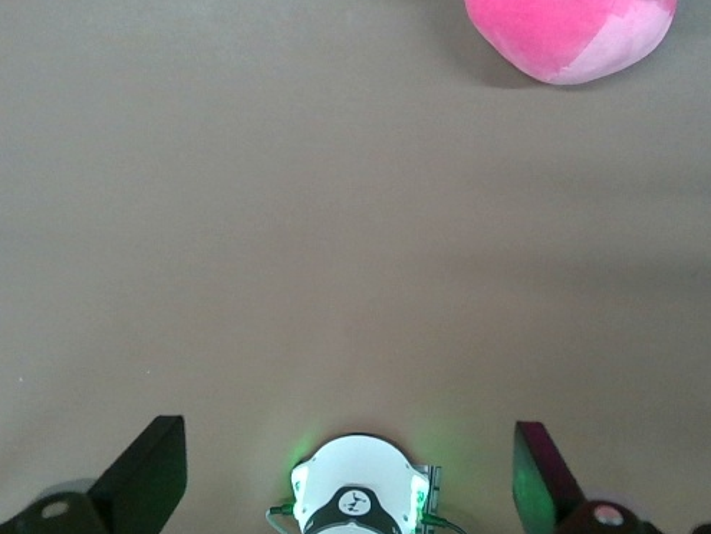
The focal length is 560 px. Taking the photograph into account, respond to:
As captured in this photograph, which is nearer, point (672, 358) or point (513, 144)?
point (513, 144)

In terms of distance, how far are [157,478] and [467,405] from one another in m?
0.605

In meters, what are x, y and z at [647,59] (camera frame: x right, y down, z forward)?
(0.296, -0.210, 0.539)

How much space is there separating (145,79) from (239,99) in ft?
0.342

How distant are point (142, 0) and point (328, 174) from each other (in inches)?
10.32

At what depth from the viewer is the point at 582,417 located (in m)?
0.687

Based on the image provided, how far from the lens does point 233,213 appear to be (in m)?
0.648

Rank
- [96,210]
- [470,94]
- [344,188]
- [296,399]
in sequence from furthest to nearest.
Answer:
[296,399] > [96,210] > [344,188] > [470,94]

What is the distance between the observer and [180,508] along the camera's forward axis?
81.2cm

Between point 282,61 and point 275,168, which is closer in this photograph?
point 282,61

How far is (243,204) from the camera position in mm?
643

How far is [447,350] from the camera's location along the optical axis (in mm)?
678

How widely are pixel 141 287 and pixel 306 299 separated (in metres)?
0.205

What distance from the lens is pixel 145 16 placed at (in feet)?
1.913

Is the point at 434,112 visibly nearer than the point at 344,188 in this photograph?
Yes

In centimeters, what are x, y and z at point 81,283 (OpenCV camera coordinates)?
(-33.8, 2.0, 70.4)

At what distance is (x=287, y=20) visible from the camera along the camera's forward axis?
568 millimetres

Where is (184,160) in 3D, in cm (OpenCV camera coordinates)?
(-19.2, -12.1, 63.3)

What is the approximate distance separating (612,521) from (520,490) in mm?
43

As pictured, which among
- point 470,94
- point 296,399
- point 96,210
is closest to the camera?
point 470,94

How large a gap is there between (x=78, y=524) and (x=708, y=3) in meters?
0.646

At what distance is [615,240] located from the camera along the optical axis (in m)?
0.606

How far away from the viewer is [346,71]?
22.78 inches
